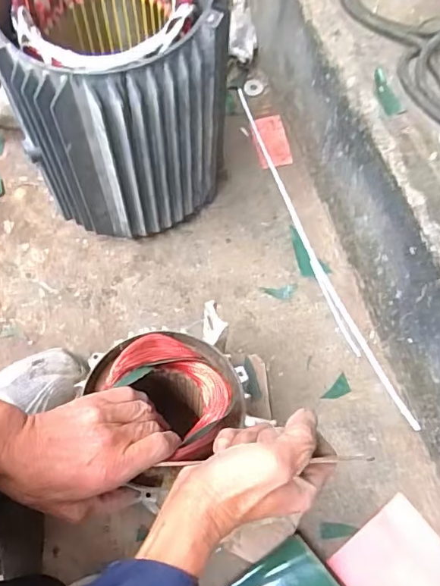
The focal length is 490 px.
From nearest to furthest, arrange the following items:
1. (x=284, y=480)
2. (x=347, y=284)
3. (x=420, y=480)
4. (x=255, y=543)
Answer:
(x=284, y=480) < (x=255, y=543) < (x=420, y=480) < (x=347, y=284)

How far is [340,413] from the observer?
0.616 metres

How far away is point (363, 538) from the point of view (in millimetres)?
547

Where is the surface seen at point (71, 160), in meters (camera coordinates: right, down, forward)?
(-0.169, -0.143, 0.569)

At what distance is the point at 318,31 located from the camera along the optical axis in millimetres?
693

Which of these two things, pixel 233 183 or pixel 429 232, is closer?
pixel 429 232

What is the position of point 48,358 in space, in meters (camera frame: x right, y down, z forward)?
(-0.209, 0.083, 0.572)

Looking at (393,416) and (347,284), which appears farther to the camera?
(347,284)

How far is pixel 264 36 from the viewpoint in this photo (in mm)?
849

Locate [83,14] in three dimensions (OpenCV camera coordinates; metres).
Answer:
(-0.165, -0.320, 0.626)

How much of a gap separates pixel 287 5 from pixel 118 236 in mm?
389

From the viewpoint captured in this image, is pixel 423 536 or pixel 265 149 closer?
pixel 423 536

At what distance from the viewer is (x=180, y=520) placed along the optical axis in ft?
1.036

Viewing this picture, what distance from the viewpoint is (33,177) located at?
2.527 ft

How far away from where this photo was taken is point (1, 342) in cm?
65.1

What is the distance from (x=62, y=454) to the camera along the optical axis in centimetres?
35.3

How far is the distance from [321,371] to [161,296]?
23.5cm

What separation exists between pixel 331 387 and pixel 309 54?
43.6 cm

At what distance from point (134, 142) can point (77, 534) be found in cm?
43.7

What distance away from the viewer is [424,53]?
2.084 feet

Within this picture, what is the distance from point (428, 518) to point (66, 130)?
59.6 cm

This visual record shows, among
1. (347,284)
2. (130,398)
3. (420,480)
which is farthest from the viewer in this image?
(347,284)

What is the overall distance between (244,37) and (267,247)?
35.3 cm
